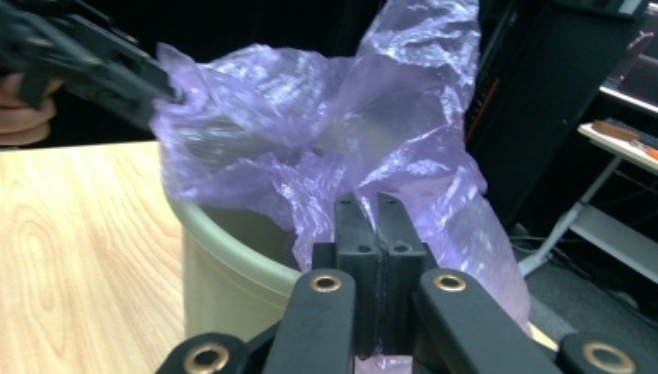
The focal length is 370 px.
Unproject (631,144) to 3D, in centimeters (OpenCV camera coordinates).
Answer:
(107.1, -15.1, 128.9)

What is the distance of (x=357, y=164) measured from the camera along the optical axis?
0.144 m

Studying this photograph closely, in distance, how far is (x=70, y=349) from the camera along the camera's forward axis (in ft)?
0.970

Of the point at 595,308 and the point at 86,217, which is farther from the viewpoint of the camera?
the point at 595,308

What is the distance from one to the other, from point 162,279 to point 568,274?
2.046 meters

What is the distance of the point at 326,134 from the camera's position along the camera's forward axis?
6.51 inches

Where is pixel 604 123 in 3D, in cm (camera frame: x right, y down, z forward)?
(101.7, -23.3, 134.8)

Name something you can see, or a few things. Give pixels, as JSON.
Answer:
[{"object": "film", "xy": [379, 173]}]

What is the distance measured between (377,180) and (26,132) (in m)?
0.261

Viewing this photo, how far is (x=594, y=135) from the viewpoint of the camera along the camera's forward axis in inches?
50.59

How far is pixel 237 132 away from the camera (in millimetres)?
174

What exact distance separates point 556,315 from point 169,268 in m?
1.682

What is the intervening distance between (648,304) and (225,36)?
7.223ft

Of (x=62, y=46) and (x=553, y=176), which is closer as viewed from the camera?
(x=62, y=46)

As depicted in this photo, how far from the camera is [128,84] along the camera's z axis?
21.1 centimetres

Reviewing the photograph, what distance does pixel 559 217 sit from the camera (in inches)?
70.79

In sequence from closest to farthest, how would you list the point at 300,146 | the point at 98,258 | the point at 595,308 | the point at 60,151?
1. the point at 300,146
2. the point at 98,258
3. the point at 60,151
4. the point at 595,308

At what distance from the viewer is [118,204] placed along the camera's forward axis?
1.478 ft
